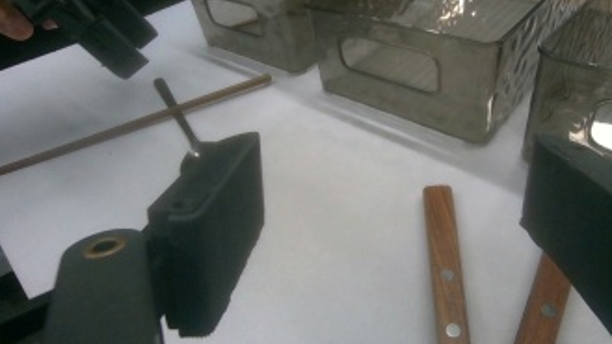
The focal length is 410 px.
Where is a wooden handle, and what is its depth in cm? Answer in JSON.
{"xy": [438, 196], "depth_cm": 22.9}
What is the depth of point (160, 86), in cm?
38.4
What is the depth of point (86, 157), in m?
0.315
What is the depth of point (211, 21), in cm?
41.7
